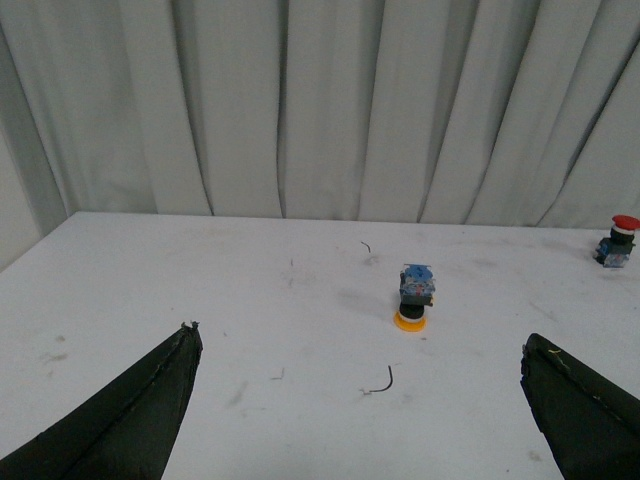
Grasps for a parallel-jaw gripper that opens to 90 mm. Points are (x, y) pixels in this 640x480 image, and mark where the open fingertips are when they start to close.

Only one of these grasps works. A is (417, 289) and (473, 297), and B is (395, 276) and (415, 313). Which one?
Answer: B

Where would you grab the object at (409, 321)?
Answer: [[390, 293], [437, 293]]

